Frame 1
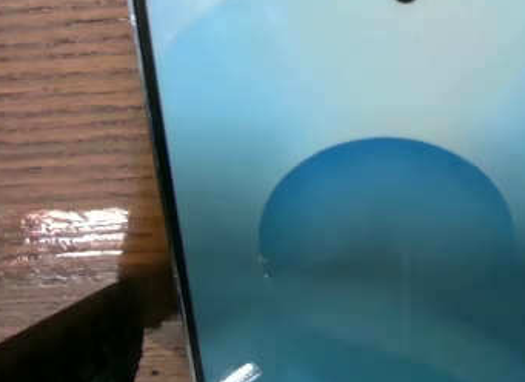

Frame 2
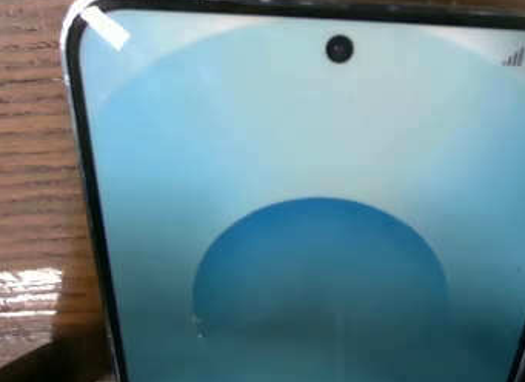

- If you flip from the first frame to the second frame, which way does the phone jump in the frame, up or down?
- down
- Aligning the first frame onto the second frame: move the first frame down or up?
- down
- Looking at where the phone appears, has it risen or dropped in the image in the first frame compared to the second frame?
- risen
